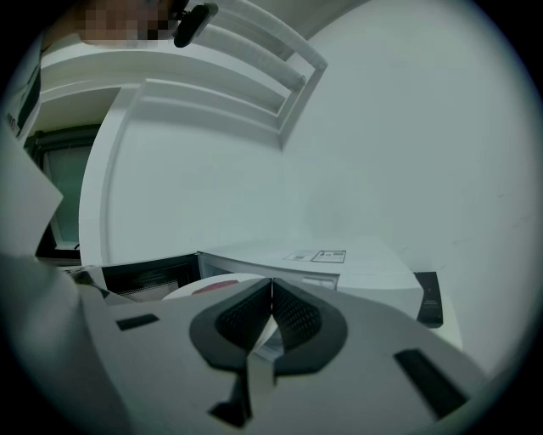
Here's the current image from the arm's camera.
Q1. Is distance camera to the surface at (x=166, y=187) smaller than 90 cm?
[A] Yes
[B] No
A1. A

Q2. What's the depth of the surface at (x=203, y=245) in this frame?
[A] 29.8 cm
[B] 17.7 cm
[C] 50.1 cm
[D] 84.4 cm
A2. C

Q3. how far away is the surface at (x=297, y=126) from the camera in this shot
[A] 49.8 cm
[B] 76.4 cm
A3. B

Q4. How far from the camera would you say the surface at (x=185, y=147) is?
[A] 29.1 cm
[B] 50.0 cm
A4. B

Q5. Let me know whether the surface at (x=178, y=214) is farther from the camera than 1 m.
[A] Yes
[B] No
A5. B

